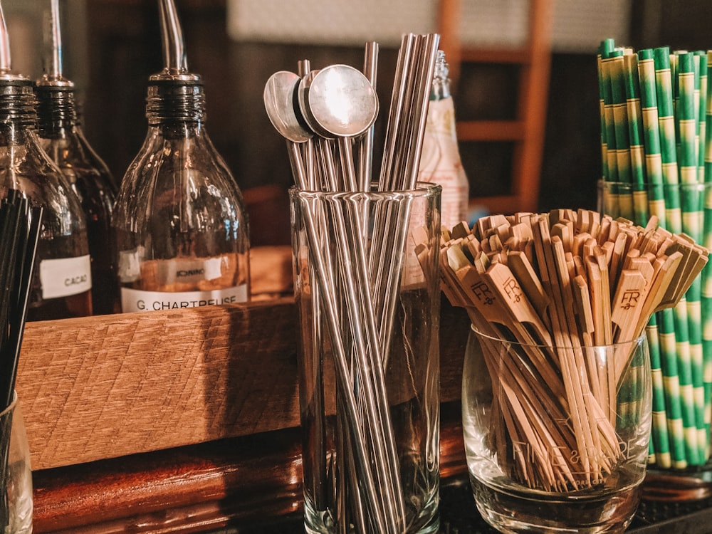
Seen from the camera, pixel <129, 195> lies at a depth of 49.9 cm.
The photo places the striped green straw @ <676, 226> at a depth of 47.9 cm.
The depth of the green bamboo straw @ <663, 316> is 47.8 cm.
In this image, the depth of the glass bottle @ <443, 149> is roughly 55.1 cm.
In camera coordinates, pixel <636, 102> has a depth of 47.5 cm.
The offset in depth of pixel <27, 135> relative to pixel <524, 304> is 6.5 cm.
